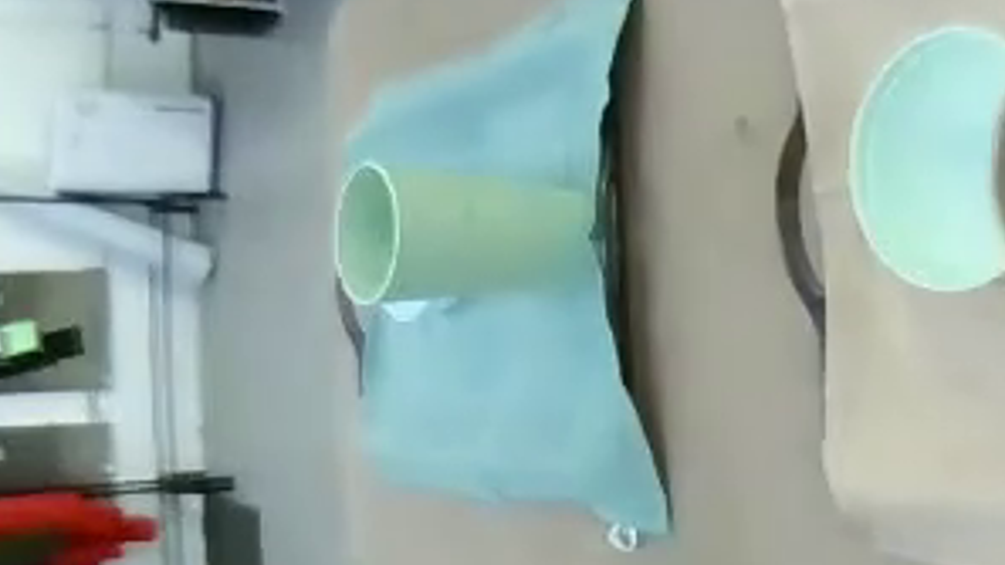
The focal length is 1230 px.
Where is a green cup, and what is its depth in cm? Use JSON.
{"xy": [421, 235], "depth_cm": 73.6}
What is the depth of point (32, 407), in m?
3.950
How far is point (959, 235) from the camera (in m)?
0.517
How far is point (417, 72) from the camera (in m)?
1.002
